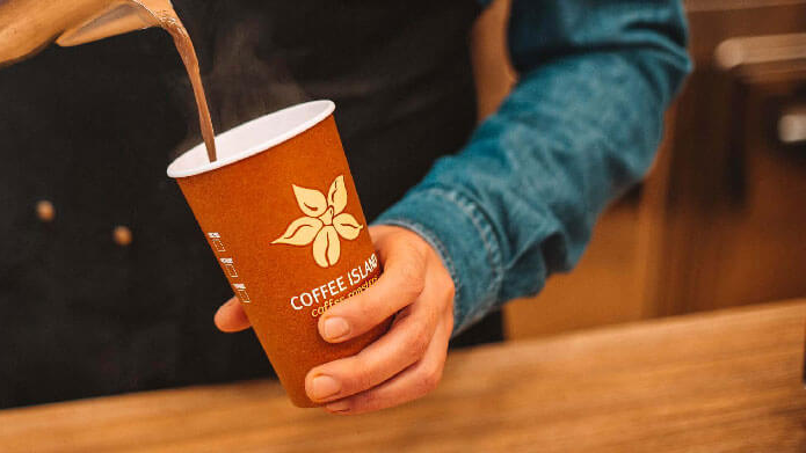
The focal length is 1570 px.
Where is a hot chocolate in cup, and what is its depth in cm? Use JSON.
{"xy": [283, 231], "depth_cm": 73.1}
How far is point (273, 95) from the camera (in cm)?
98.3
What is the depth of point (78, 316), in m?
1.055
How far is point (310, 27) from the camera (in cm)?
98.1
